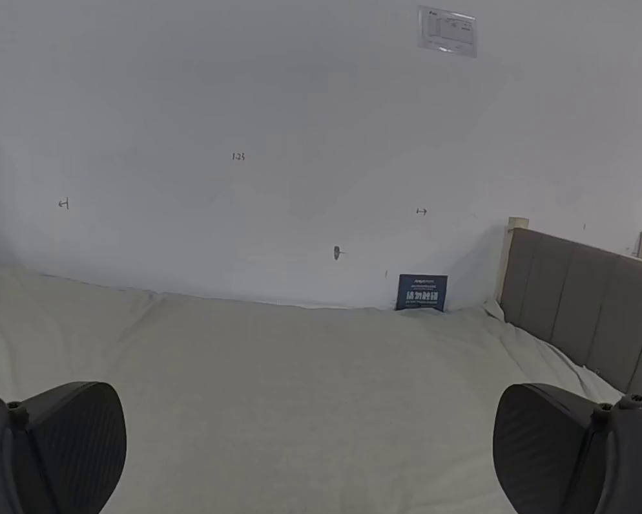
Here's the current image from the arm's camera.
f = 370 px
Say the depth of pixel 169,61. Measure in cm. Approx. 102.4cm
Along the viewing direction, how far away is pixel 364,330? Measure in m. Approx. 1.016m
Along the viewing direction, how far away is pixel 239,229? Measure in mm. Approx. 1158mm
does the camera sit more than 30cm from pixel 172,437 Yep
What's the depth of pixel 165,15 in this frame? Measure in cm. Approx. 98.4cm
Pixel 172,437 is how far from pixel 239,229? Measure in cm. Approx. 75.4cm
